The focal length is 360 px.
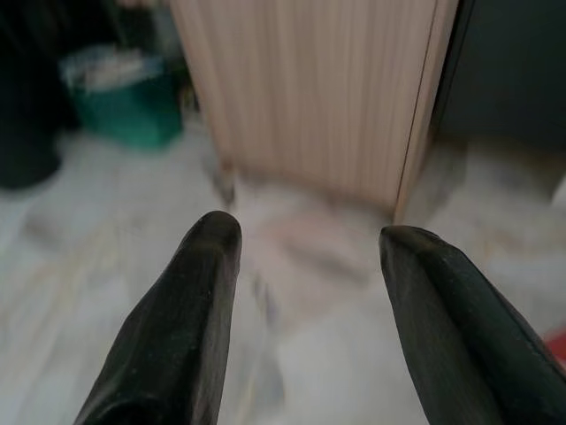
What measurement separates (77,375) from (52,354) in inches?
3.63

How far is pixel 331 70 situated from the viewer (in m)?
0.744

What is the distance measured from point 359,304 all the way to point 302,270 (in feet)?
0.537

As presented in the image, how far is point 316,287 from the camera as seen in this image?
0.880 metres

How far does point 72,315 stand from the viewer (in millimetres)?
889

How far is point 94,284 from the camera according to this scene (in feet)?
3.086

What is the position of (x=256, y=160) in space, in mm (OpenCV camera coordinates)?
(-86, -149, 1058)

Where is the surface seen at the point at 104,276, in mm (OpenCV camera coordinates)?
(-486, 175, 954)

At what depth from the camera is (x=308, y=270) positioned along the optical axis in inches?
35.96

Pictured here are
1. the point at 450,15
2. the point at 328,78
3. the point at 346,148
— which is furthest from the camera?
the point at 346,148

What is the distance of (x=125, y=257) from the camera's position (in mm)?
990

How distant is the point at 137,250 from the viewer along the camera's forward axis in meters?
1.003

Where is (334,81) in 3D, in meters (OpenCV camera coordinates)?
(0.103, -0.275, 0.759)

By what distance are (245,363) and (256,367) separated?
2.5 cm

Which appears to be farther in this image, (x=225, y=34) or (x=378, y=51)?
(x=225, y=34)

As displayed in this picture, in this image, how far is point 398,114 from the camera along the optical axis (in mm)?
740

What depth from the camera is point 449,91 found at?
82.4cm

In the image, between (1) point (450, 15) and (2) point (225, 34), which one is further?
(2) point (225, 34)

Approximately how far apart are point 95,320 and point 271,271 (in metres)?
0.451

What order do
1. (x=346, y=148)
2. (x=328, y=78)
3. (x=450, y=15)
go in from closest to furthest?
(x=450, y=15), (x=328, y=78), (x=346, y=148)

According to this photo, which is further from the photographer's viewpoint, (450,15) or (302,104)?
(302,104)

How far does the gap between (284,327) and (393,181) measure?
0.433 meters

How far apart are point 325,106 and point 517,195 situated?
63.0cm
